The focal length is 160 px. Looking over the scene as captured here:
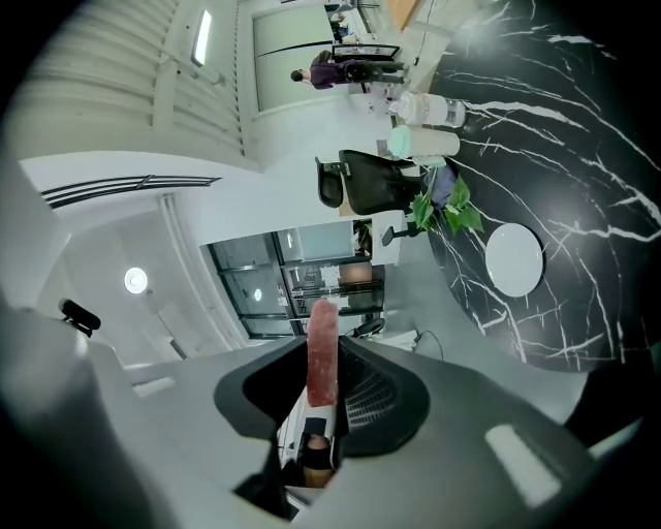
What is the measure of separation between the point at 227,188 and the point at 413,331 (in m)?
4.420

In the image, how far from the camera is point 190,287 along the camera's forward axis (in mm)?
3264

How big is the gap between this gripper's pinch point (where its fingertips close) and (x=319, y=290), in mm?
4010

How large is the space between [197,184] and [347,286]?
4109 millimetres

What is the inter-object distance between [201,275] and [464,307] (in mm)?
4972

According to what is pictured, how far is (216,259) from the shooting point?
3.855 metres

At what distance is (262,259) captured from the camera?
380.0cm

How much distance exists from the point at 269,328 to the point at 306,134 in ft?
17.617

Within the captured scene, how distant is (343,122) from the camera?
89.20 inches

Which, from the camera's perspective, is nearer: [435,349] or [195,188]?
[435,349]

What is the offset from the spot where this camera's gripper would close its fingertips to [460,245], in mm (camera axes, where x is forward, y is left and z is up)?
(303, -430, 104)

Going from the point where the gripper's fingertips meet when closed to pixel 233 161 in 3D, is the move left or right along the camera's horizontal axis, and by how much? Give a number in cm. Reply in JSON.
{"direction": "left", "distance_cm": 131.8}

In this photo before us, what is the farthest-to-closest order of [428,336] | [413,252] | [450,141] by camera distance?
[413,252]
[428,336]
[450,141]

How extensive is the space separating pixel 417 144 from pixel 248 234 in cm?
349.2

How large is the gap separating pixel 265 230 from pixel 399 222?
2.612 m

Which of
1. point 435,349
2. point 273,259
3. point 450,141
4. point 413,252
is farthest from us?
point 273,259

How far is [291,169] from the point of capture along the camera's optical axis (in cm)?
265.3

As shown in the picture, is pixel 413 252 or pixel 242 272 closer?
pixel 413 252

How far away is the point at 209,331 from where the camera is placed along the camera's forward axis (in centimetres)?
388.7

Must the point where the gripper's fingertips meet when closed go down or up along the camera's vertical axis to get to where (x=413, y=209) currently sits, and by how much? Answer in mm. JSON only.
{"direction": "up", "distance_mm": 245}

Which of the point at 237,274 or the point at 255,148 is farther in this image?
the point at 237,274

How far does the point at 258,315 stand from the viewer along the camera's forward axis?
460.0cm

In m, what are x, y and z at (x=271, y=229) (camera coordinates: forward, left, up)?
(3.144, 1.179, 0.661)

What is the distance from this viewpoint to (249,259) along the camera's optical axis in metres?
3.825

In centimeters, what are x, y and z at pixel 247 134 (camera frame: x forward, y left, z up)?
(232.2, 153.4, 243.1)

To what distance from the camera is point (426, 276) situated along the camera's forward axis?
185.8 centimetres

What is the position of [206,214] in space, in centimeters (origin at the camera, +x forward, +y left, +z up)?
(299.9, 279.3, 108.4)
